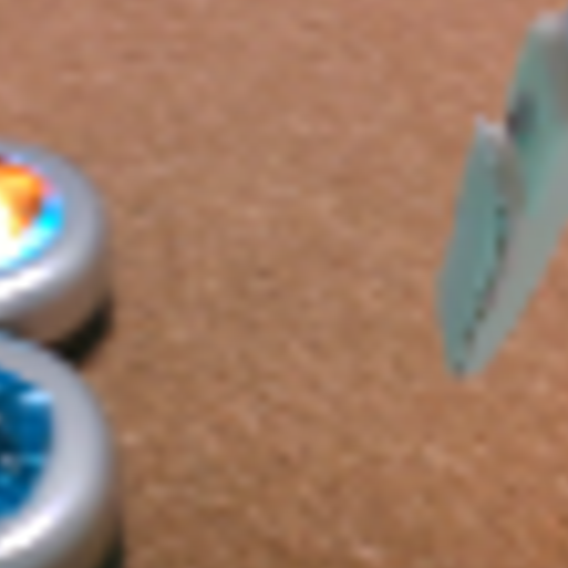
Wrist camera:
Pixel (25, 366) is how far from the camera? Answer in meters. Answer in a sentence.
Along the camera's viewing axis, pixel (25, 366) is 0.251 m out.
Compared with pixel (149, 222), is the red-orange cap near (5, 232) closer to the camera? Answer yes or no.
yes
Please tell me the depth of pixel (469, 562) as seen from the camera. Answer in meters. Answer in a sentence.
Pixel (469, 562) sits 0.264 m from the camera.
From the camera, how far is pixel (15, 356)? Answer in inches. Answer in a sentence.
Measured from the camera, pixel (15, 356) is 10.0 in away.
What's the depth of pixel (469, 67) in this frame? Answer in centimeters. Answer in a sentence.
The camera sees pixel (469, 67) at a depth of 40.9 cm.
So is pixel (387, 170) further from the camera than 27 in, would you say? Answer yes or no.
no
